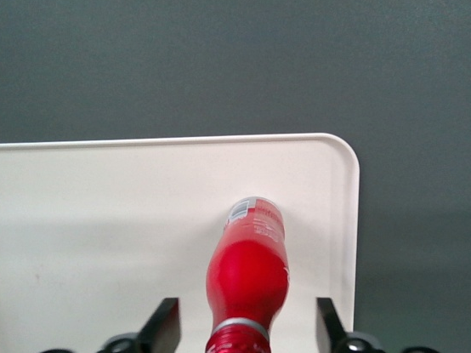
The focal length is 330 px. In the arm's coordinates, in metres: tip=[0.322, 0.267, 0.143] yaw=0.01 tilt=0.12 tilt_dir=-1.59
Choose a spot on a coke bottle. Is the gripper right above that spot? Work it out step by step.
Coke bottle: at (247, 287)
Going straight down, the gripper lands at: (243, 311)
Gap right in the image ≈ 0.002 m
Gap up in the image ≈ 0.010 m
Image right, in the arm's axes = (cos(yaw), sin(yaw)) = (cos(0.01), sin(0.01)) = (1.000, 0.010)
Image up, in the arm's axes = (-sin(yaw), cos(yaw)) = (-0.010, 1.000)
Move = gap right · image right + gap up · image up = 0.002 · (1.000, 0.010) + 0.010 · (-0.010, 1.000) = (0.002, 0.010) m
Target = tip + move = (0.322, 0.267) + (0.002, 0.010) = (0.324, 0.277) m
Length of the move = √(0.002² + 0.010²) = 0.010 m
Lined up (within 0.02 m)? 0.010 < 0.02, so yes
